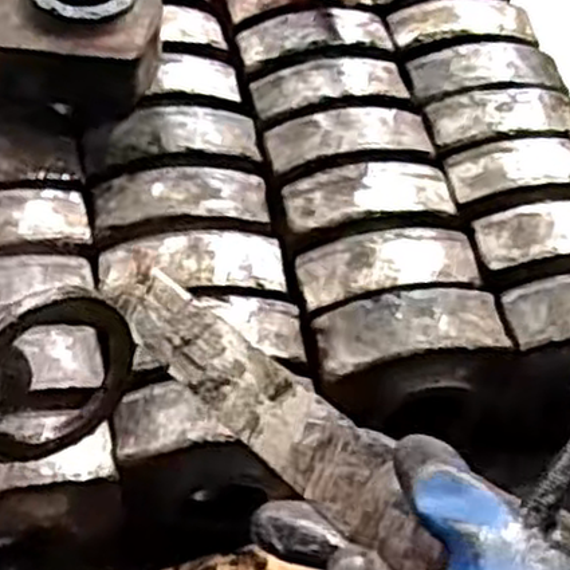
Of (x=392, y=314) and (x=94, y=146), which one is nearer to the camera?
(x=392, y=314)

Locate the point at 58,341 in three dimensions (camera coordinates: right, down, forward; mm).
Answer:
(-178, 44, 758)

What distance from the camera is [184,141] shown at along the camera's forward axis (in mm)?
870

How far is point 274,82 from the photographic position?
3.102 feet

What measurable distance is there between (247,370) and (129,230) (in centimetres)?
41.1

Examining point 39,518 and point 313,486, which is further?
point 39,518

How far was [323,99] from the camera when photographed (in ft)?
3.01

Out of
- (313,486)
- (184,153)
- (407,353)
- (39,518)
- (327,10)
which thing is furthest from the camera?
(327,10)

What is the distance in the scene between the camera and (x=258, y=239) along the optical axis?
838mm

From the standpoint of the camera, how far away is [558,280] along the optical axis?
0.81m

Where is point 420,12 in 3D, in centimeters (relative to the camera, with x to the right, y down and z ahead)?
(13.9, -28.0, 99.4)

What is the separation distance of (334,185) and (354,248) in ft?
0.22

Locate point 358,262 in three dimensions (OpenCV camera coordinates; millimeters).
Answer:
(62, -19, 821)

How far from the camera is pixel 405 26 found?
3.247 ft

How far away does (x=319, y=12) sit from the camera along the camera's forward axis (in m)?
0.98

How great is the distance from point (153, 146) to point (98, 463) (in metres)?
0.30

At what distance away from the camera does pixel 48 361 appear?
73.6cm

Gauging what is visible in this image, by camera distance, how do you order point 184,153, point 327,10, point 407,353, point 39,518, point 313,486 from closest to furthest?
1. point 313,486
2. point 39,518
3. point 407,353
4. point 184,153
5. point 327,10

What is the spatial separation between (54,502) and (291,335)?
22.5 cm

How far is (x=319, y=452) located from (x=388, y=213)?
0.48m

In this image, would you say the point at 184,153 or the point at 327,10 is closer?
the point at 184,153

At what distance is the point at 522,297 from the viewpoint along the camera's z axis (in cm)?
80.8
